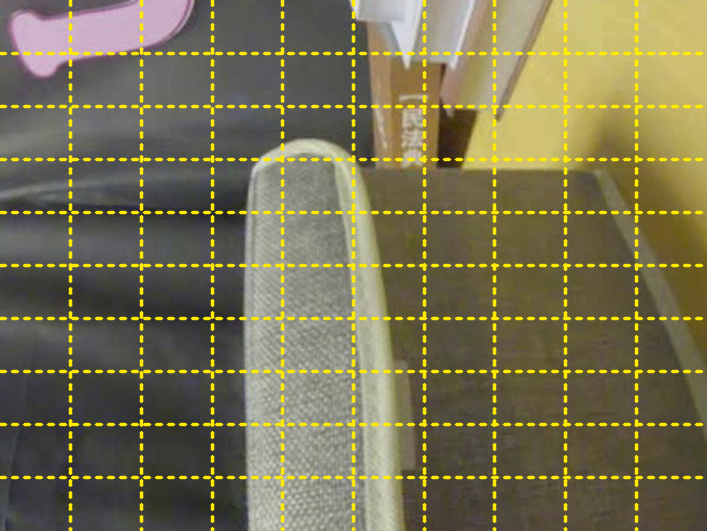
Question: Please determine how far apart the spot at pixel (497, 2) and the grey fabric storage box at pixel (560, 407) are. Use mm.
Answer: Somewhere around 282mm.

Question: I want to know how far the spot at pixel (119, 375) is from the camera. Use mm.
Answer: Estimated at 889mm.

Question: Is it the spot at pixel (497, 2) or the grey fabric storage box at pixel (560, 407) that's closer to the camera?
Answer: The grey fabric storage box at pixel (560, 407) is nearer.

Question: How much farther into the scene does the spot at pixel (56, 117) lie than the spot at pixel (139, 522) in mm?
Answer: Just about 213mm.

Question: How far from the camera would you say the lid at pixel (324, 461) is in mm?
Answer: Estimated at 137mm.

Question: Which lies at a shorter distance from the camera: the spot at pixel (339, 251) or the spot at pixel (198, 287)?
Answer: I'd say the spot at pixel (339, 251).

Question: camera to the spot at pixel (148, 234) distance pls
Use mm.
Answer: It's about 1066mm away.

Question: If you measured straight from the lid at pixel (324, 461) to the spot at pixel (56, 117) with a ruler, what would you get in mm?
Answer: I get 1044mm.

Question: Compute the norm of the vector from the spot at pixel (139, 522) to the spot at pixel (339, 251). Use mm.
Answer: I get 772mm.

